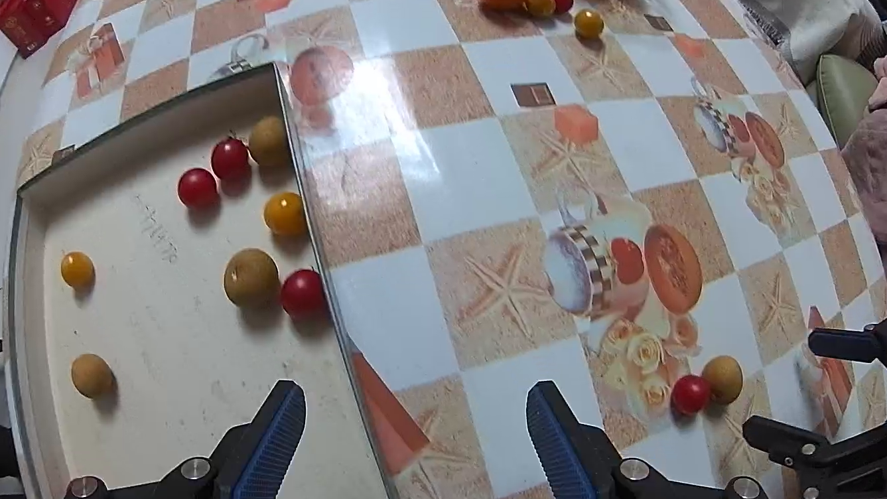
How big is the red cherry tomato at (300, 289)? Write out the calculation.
True size ≈ 2.1 cm
Edges: (297, 271), (306, 316)
Size in the image = √((306 - 297)² + (316 - 271)²) = 46 px
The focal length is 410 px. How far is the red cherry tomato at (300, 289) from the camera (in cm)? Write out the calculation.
Depth = focal length × true size / size in the image = 410 × 2.1 / 46 = 18.7 cm
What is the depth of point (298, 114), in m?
0.223
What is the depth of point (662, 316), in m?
0.193
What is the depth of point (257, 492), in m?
0.075
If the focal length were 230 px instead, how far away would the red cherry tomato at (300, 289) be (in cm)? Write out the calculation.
Depth = focal length × true size / size in the image = 230 × 2.1 / 46 = 10.5 cm
